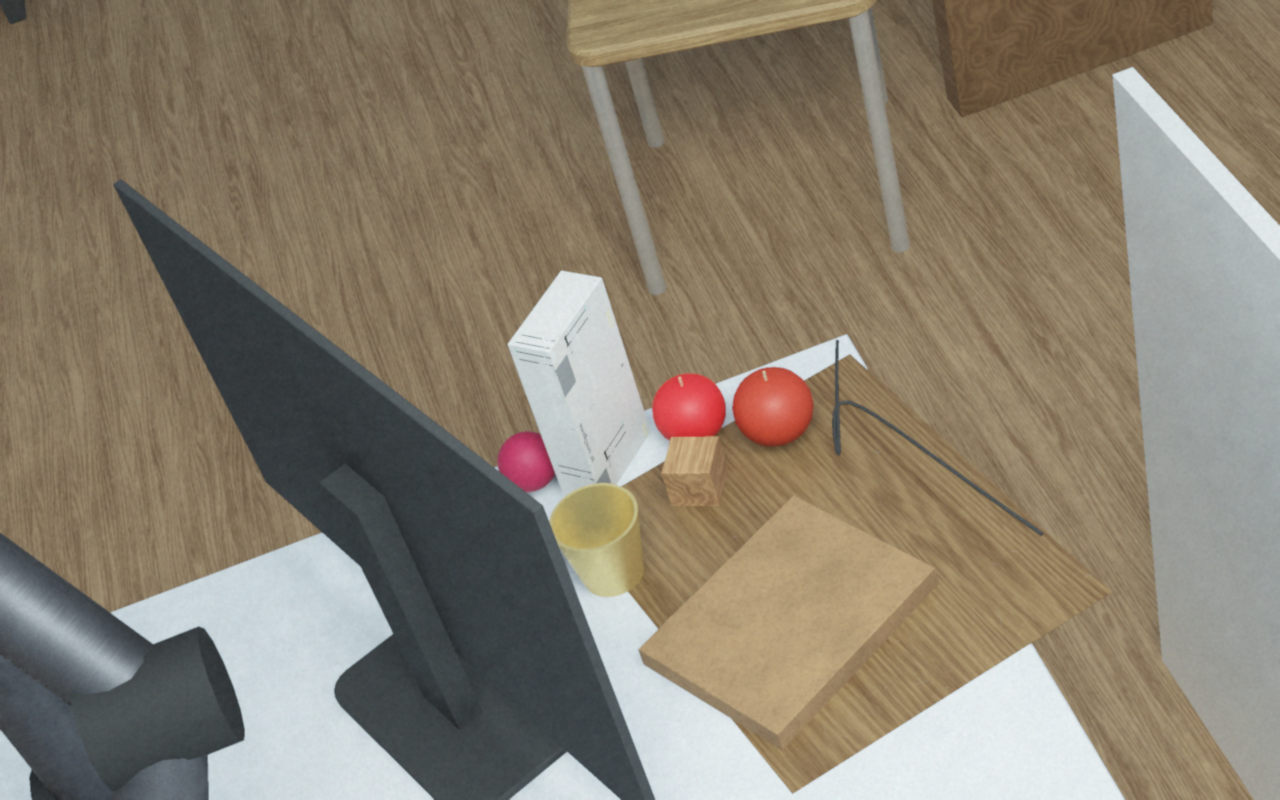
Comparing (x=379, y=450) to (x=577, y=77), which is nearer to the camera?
(x=379, y=450)

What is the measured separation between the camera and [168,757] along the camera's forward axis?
132.5 centimetres

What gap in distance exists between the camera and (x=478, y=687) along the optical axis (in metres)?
1.733

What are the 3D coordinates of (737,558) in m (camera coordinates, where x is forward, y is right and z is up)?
(1.753, 0.084, -0.137)

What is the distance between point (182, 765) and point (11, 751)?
556 mm

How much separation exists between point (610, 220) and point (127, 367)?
0.825 meters

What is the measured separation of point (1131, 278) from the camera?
6.662 feet

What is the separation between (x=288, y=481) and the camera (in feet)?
5.853

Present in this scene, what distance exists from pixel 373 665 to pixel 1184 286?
0.819 m

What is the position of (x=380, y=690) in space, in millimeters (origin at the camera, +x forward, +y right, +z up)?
(1756, -224, -251)

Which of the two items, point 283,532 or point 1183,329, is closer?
point 1183,329

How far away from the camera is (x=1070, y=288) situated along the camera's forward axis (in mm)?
2950

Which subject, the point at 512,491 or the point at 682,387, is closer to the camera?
the point at 512,491

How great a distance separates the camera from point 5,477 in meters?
3.194

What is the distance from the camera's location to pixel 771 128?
3.391 m

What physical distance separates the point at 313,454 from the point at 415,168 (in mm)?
1957

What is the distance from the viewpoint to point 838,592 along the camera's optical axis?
5.578ft
